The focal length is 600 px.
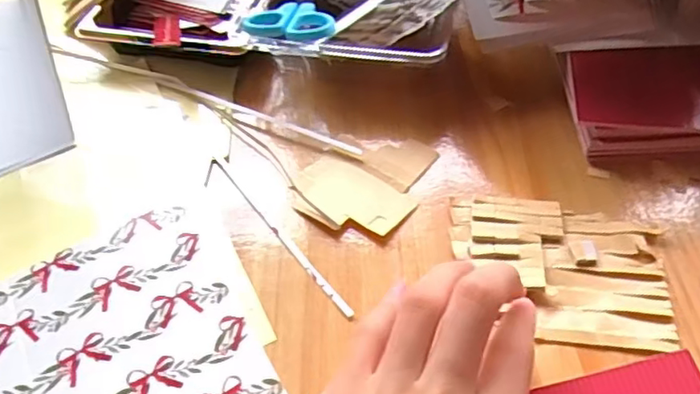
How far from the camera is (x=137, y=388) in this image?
239 mm

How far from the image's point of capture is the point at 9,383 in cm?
24.3

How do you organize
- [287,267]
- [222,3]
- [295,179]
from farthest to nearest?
[222,3] > [295,179] > [287,267]

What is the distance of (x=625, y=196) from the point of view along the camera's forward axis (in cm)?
28.6

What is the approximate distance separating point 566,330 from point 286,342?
114mm

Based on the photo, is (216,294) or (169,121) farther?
(169,121)

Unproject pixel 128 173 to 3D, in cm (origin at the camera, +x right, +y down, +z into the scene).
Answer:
(-11.5, -1.2, 31.1)

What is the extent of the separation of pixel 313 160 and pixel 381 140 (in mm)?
39

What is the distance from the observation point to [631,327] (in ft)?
0.793

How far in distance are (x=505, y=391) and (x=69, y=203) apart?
228 millimetres

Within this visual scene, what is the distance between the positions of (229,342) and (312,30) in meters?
0.172

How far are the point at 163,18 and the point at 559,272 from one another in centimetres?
27.8

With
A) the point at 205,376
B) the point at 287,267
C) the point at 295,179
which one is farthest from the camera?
the point at 295,179

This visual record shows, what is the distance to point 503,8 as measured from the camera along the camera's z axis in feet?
0.982

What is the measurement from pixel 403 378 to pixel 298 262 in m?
0.103

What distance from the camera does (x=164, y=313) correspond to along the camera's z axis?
260 millimetres

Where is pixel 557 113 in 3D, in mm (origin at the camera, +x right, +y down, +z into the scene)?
(112, -45, 324)

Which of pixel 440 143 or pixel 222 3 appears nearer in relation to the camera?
pixel 440 143

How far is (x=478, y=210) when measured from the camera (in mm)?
281

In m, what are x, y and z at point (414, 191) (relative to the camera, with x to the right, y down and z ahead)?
(0.032, -0.003, 0.297)

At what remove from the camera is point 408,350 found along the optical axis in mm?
187

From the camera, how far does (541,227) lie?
272 mm

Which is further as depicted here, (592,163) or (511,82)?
(511,82)
